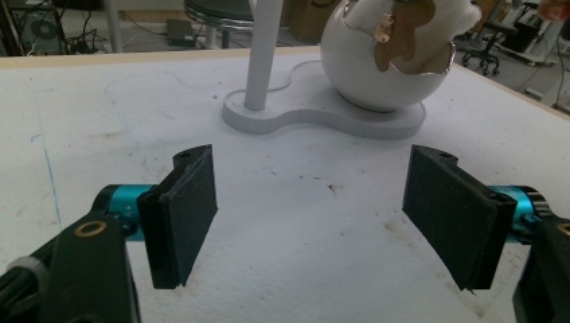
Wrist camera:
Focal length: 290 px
Guess how far the bowl at pixel [377, 74] is from the lens. Use cm.
~26.9 cm.
Seen from the camera, which is farther off, point [152, 34] or point [170, 296]?
Point [152, 34].
How much more depth does point [323, 14] have than point [12, 168] (cm)?
~238.1 cm.
depth from camera for point [28, 22]
Use cm.
~119.2 cm.
How much distance separates the camera from point [289, 124] (cm)?
~29.1 cm.
What's the camera depth reading for point [191, 24] (cm)?
~218.3 cm.
Please estimate how far point [191, 24] lies from the bowl at pixel [377, 74]. Use cm.
~227.6 cm.
Straight-line distance, point [152, 34] to point [28, 22] (cm)?
~94.4 cm.
